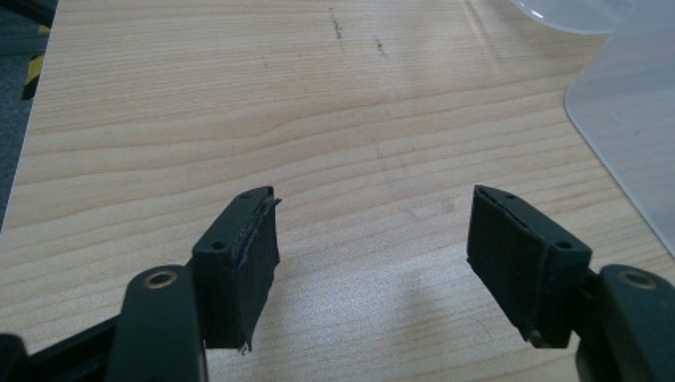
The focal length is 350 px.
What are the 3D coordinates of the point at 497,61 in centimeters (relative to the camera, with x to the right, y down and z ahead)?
(9.0, -7.4, 19.4)

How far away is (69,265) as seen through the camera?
0.125m

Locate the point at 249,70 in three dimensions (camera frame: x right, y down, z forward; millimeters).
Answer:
(-46, -63, 180)

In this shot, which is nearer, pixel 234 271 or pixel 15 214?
pixel 234 271

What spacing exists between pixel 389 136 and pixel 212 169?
0.081 metres

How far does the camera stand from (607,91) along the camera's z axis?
0.523 feet

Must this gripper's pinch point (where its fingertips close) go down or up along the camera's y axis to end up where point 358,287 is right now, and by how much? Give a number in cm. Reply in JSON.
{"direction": "down", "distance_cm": 2.7}

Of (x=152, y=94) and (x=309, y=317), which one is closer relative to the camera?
(x=309, y=317)

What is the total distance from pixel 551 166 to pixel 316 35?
141 millimetres

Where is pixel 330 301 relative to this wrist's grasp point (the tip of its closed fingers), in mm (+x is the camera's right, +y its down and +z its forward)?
(-12, 32, 9)

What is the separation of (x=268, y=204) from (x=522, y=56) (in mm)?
183

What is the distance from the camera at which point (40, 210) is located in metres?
0.135

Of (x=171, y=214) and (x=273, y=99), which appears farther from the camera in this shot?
(x=273, y=99)

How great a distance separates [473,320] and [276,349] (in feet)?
0.227

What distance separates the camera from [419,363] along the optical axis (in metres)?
0.114

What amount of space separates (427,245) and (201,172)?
9.9cm

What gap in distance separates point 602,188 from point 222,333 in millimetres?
167

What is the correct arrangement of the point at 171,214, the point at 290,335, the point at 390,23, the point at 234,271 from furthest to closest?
the point at 390,23
the point at 171,214
the point at 290,335
the point at 234,271

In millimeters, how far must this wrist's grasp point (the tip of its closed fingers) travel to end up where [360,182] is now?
37

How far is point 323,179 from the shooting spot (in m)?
0.149

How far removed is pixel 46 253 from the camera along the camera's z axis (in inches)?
4.97

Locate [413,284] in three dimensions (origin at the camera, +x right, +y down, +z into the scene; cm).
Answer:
(2.8, 3.4, 12.7)

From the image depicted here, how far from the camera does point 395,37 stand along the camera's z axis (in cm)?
20.0

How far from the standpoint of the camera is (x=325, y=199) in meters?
0.144

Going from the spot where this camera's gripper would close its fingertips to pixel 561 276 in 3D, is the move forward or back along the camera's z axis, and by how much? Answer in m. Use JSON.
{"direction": "back", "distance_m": 0.046}

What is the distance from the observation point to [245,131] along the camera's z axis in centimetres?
16.0

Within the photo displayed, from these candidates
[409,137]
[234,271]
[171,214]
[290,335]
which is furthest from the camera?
[409,137]
